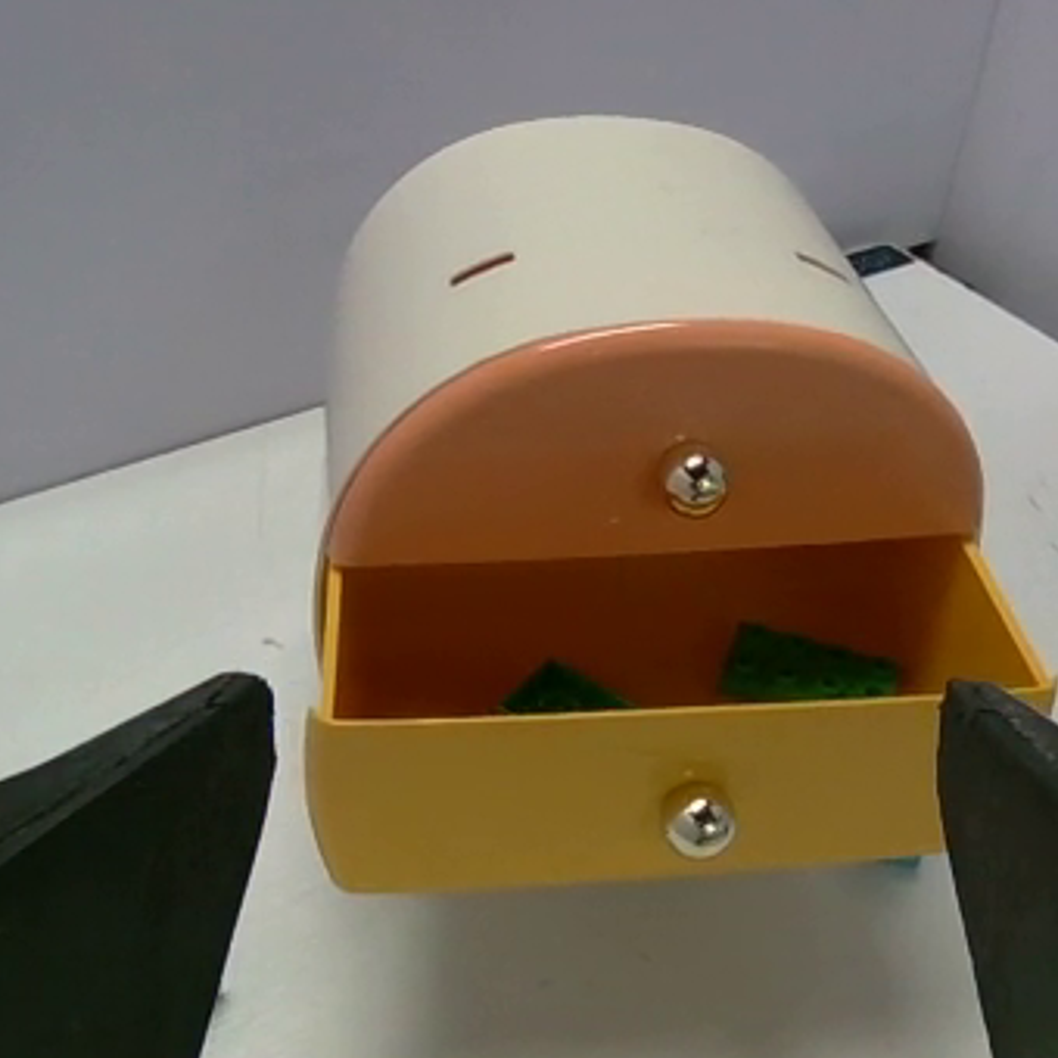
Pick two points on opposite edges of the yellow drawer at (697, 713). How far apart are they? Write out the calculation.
Actual size ~ 21.6 cm
Edges: (309, 733), (1051, 695)
Size in pixels = sqrt((1051 - 309)**2 + (733 - 695)**2) = 743 px
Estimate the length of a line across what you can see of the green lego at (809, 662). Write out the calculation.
Actual size ~ 6.3 cm
Edges: (726, 662), (891, 662)
Size in pixels = 891 - 726 = 165 px
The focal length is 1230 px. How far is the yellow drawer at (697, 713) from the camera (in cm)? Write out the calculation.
Distance = focal length * actual size / size in pixels = 1230 * 21.6 / 743 = 35.8 cm
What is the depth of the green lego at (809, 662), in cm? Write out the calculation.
Distance = focal length * actual size / size in pixels = 1230 * 6.3 / 165 = 47.0 cm
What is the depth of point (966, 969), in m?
0.49
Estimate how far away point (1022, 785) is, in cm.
11.5
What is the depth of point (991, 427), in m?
0.78
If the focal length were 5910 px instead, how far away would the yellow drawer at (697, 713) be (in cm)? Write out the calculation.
Distance = focal length * actual size / size in pixels = 5910 * 21.6 / 743 = 171.8 cm
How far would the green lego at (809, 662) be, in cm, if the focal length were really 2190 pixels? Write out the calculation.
Distance = focal length * actual size / size in pixels = 2190 * 6.3 / 165 = 83.6 cm
